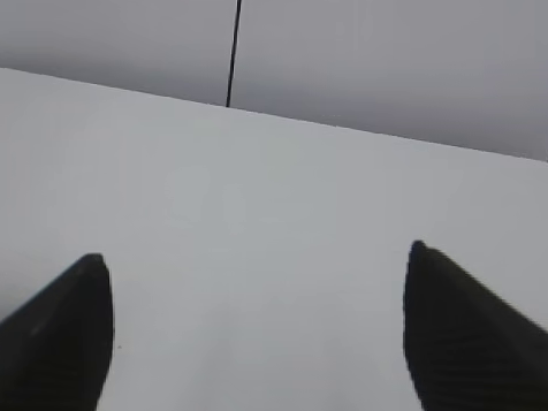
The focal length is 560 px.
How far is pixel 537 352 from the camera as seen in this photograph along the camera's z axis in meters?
0.083

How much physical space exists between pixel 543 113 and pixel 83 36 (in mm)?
516

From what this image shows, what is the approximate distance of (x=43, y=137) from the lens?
51.2cm

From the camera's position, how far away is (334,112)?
645mm

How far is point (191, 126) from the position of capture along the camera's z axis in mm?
564

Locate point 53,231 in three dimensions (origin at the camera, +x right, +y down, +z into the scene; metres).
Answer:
(-0.163, 0.019, 0.420)

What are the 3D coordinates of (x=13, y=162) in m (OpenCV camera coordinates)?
(-0.221, -0.036, 0.477)

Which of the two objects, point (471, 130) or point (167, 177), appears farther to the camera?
point (471, 130)

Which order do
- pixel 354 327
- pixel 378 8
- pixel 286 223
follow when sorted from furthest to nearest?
pixel 378 8
pixel 286 223
pixel 354 327

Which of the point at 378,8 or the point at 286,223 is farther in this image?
the point at 378,8

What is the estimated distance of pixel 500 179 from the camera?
0.564 metres

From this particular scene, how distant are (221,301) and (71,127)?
253 millimetres

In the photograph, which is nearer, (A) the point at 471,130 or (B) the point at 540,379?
(B) the point at 540,379

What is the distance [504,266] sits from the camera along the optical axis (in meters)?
0.458

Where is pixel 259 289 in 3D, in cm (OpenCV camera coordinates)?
(-1.0, 5.9, 40.3)

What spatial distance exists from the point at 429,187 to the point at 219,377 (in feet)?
0.948

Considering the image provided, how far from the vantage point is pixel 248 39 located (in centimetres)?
59.9

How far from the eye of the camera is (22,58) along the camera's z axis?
63.0 centimetres

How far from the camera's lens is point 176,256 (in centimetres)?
41.7

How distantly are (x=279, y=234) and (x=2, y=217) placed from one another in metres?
0.210

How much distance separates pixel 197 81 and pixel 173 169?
171mm

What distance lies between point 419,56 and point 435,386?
543 millimetres

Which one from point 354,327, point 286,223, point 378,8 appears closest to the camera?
point 354,327
